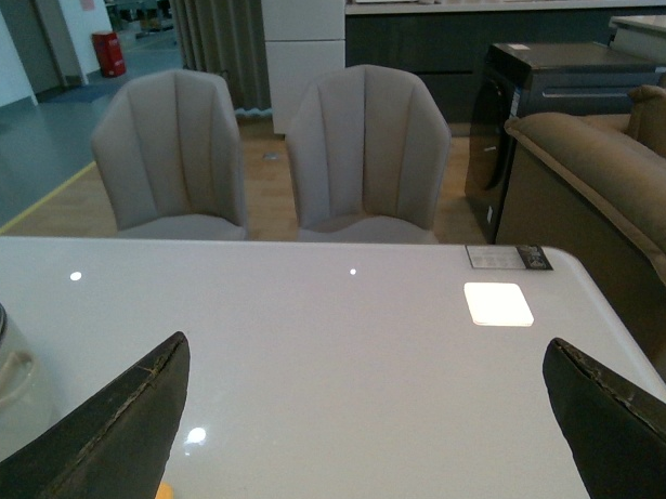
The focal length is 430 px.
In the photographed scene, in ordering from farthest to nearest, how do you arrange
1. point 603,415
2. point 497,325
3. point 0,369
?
point 497,325 > point 0,369 > point 603,415

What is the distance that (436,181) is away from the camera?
119.9cm

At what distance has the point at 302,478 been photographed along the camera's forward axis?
434mm

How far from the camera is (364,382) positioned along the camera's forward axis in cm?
54.3

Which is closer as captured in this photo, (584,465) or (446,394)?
(584,465)

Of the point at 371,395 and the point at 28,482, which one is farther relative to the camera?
the point at 371,395

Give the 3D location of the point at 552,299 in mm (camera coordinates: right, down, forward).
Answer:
(350, 80, 685)

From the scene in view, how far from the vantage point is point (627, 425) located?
0.07 meters

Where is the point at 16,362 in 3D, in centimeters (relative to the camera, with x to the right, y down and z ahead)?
(-29.7, 10.6, 39.8)

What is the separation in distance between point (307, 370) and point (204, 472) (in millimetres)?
173

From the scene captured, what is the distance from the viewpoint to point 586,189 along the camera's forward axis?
1.25m

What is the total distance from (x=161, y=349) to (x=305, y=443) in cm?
42.5

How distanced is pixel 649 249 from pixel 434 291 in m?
0.66

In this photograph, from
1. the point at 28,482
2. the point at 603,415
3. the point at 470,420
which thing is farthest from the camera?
the point at 470,420

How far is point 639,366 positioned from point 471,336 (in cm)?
21.5

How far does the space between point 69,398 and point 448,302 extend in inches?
21.13

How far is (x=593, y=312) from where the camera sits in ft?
2.16

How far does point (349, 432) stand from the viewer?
48.2 centimetres

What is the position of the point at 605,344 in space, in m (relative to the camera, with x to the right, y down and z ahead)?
(0.382, 0.134, 0.600)

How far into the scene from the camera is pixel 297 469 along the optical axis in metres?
0.44

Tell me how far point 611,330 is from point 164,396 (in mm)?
700

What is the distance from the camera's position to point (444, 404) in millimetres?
514

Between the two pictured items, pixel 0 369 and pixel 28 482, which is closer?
pixel 28 482
